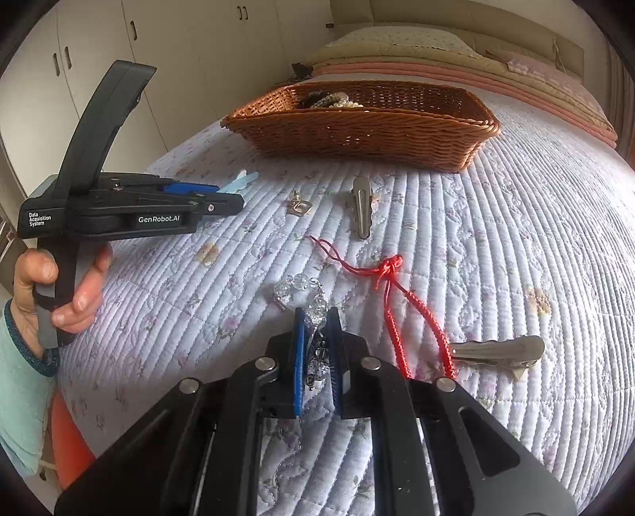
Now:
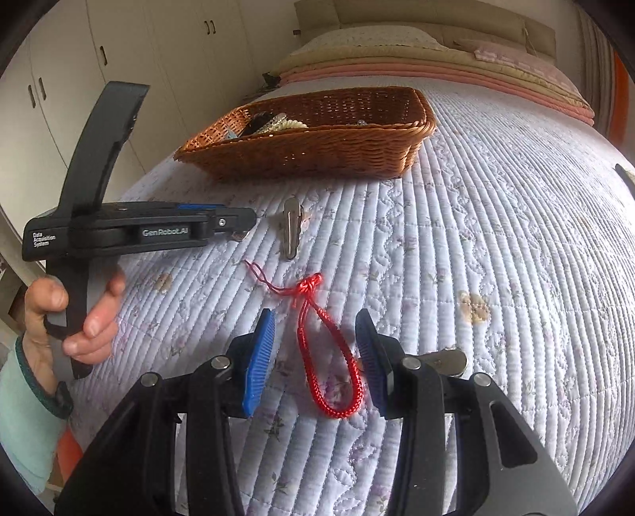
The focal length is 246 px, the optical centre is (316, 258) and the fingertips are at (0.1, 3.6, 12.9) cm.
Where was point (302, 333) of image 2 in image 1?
[390, 316]
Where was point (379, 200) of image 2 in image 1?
[444, 191]
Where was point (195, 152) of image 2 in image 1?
[248, 120]
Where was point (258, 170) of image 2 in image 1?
[315, 147]
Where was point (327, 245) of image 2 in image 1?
[401, 228]
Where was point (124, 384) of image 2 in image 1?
[149, 371]
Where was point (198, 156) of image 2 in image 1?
[250, 125]
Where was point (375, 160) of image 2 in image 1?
[441, 152]
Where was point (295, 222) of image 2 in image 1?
[366, 202]
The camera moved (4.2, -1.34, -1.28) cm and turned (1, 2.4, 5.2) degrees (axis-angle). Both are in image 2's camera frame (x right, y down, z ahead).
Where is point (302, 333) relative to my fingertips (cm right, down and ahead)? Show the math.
Match in image 1: (390, 316)
Lens distortion: small
Corrected for the turn = (390, 316) rotated by (-1, -2.4, -5.2) degrees = (384, 313)
Parallax in x = 384 - 302 = 82 px
Pixels from centre = 384 - 316 = 68 px
Depth = (focal length * move right - pixels from centre * move ahead) / parallax = (246 * 4.2 - 68 * (-1.28)) / 82 = (1033.2 - (-87.04)) / 82 = 1120.24 / 82 = 13.7 cm
Right of the camera = (x - centre x) * depth / focal length = (302 - 316) * 13.7 / 246 = -0.8 cm
Down from the camera = (y - centre y) * depth / focal length = (333 - 258) * 13.7 / 246 = 4.2 cm
From the fingertips = (right, down, depth) - fingertips = (-0.8, 4.2, 13.7) - (0.1, 3.6, 12.9) = (-0.9, 0.6, 0.8) cm
Would closing now pinch that exact spot? maybe
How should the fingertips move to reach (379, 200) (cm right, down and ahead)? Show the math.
Match in image 1: (444, 191)
Lens distortion: too large to triangulate
Depth by eye ~ 20.2 cm
Right of the camera ~ 5.4 cm
Down from the camera ~ -5.0 cm
From the fingertips = (right, down, depth) - fingertips = (5.4, -5.0, 20.2) - (0.1, 3.6, 12.9) = (5.3, -8.6, 7.3) cm
Would closing now pinch that exact spot? no
